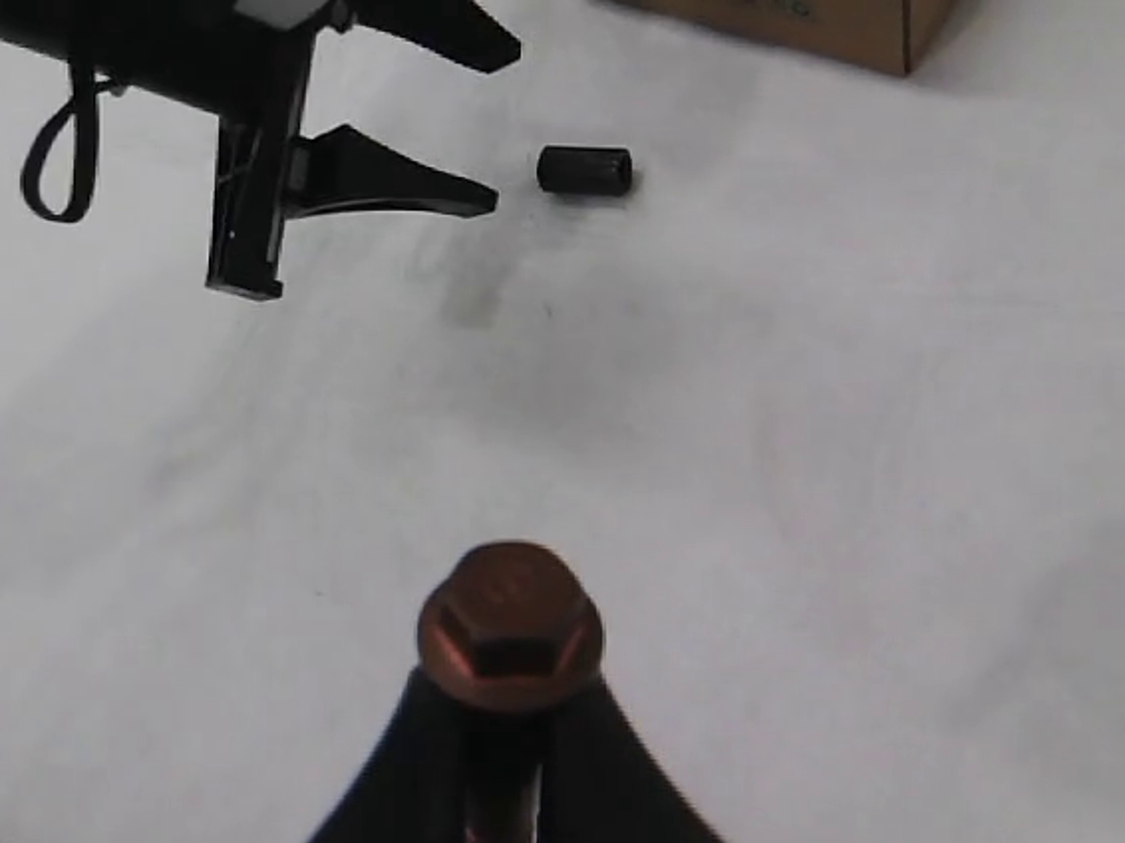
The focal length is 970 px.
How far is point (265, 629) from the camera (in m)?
0.38
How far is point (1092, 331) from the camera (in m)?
0.30
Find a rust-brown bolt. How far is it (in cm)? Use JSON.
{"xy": [509, 627], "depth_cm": 9.2}
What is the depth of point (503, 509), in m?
0.36
